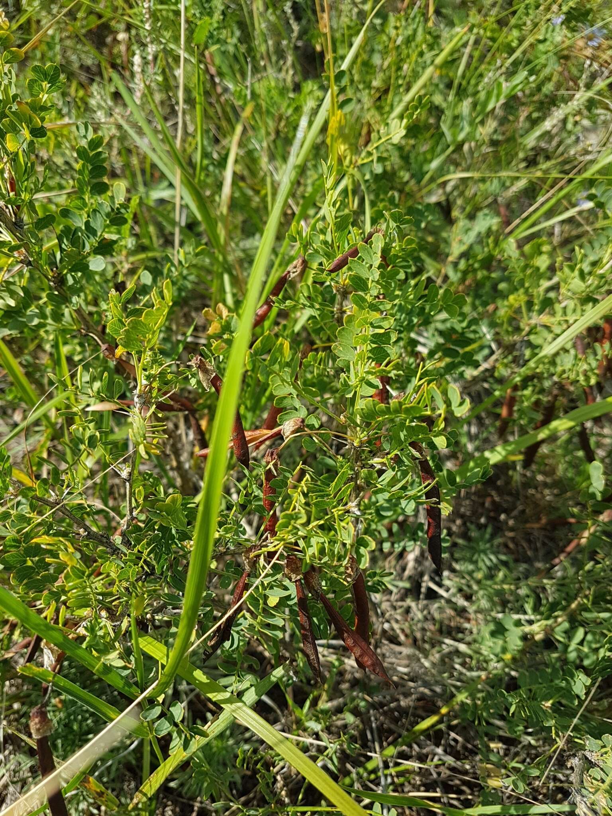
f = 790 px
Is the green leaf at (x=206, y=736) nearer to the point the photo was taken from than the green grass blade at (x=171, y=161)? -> Yes.
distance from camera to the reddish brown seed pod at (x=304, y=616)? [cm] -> 21 cm.
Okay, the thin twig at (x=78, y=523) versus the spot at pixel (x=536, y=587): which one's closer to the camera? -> The thin twig at (x=78, y=523).
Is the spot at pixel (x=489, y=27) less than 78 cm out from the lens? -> Yes.
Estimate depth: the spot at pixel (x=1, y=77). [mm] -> 219 mm.
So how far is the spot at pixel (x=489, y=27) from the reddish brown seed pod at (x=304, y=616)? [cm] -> 25 cm.
